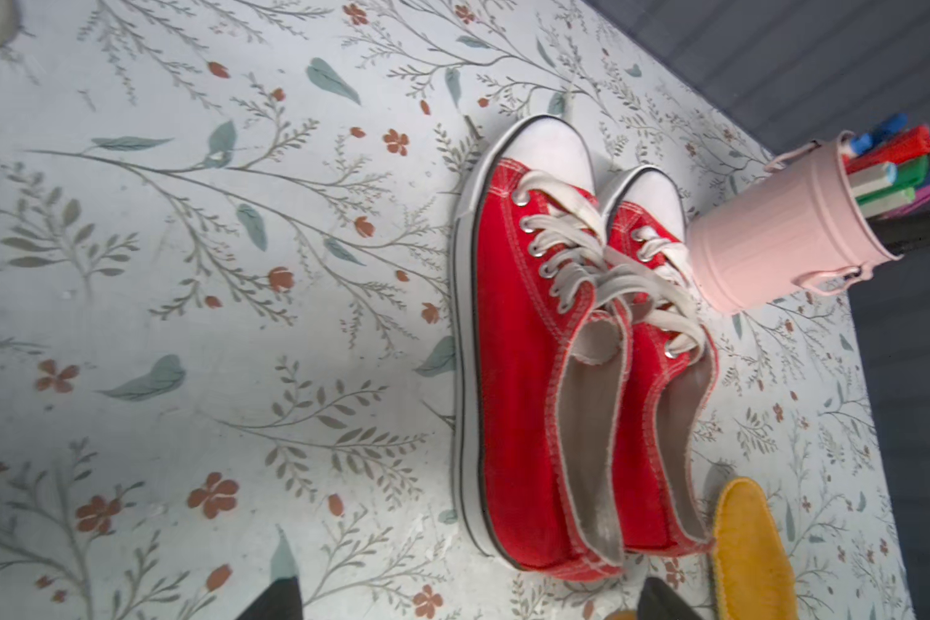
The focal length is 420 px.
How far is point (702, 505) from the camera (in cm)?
30.7
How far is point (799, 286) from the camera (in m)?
0.33
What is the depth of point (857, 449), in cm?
44.7
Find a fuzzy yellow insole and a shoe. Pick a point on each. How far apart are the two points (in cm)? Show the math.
Fuzzy yellow insole: at (755, 573), depth ≈ 29.6 cm
Shoe: at (672, 366), depth ≈ 22.6 cm
Gap across the image ≈ 16.8 cm
Depth gap = 29.6 - 22.6 = 7.0 cm
Total distance = √(gap across the image² + depth gap²) = √(16.8² + 7.0²) = 18.2 cm
